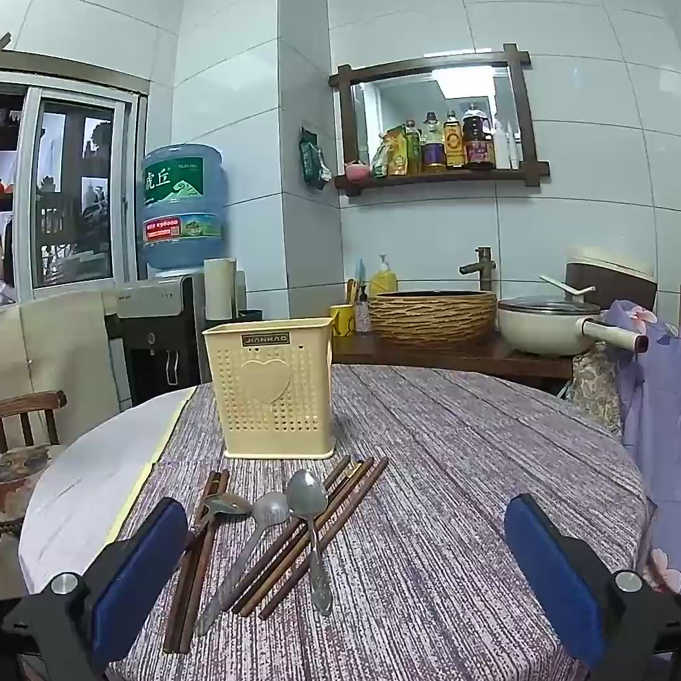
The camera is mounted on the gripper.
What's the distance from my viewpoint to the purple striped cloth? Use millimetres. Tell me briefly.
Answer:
Somewhere near 168 mm.
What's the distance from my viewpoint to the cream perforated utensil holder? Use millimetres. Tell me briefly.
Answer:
Somewhere near 425 mm.
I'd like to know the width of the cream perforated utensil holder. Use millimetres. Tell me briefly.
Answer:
About 134 mm.
